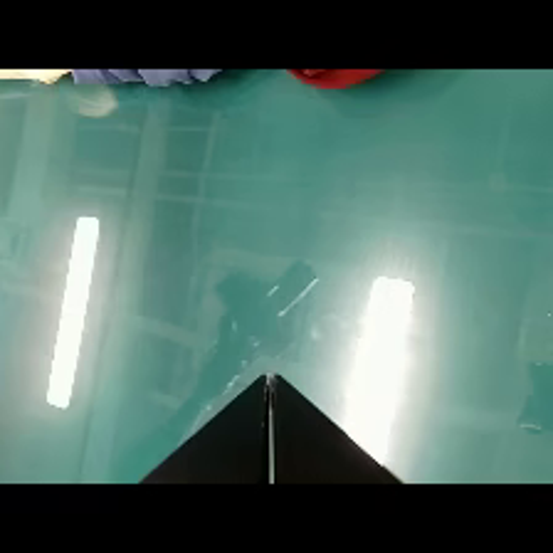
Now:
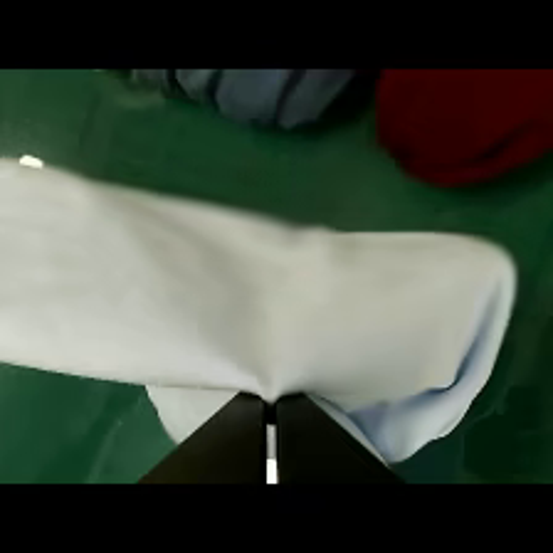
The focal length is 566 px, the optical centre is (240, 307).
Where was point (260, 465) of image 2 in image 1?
on the gripper
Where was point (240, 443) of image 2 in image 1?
on the gripper
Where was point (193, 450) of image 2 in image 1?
on the gripper
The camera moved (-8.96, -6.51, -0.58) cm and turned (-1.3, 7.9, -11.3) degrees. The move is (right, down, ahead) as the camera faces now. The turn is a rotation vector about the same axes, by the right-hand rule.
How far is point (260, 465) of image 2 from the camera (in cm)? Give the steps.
Same point in image 1: it moves with the camera, so can't triangulate
Estimated depth ≈ 11.2 cm
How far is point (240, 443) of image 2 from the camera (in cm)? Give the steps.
Same point in image 1: it moves with the camera, so can't triangulate
Estimated depth ≈ 12.0 cm
